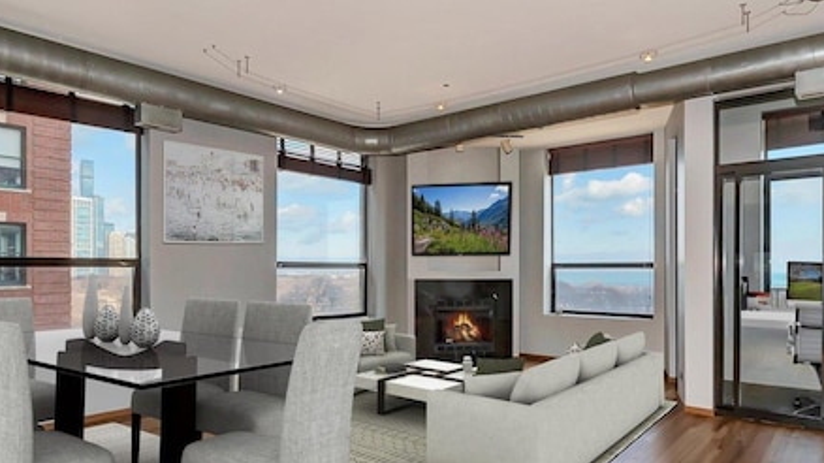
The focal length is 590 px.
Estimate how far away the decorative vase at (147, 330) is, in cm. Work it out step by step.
Edge pixels: (145, 307), (145, 349)
Physical size: about 23.3 cm
Apparent size = 349 - 307 = 42 px
Distance from the camera = focal length * physical size / apparent size = 590 * 23.3 / 42 = 327.3 cm
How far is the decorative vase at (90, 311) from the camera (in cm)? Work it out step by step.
Edge pixels: (93, 276), (86, 339)
Physical size: about 37.5 cm
Apparent size = sqrt((93 - 86)^2 + (339 - 276)^2) = 63 px
Distance from the camera = focal length * physical size / apparent size = 590 * 37.5 / 63 = 351.2 cm
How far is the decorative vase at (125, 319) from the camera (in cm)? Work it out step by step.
Edge pixels: (128, 286), (124, 344)
Physical size: about 33.5 cm
Apparent size = sqrt((128 - 124)^2 + (344 - 286)^2) = 58 px
Distance from the camera = focal length * physical size / apparent size = 590 * 33.5 / 58 = 340.8 cm
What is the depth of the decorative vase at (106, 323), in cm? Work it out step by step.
Edge pixels: (106, 303), (106, 342)
Physical size: about 22.5 cm
Apparent size = 342 - 303 = 39 px
Distance from the camera = focal length * physical size / apparent size = 590 * 22.5 / 39 = 340.4 cm
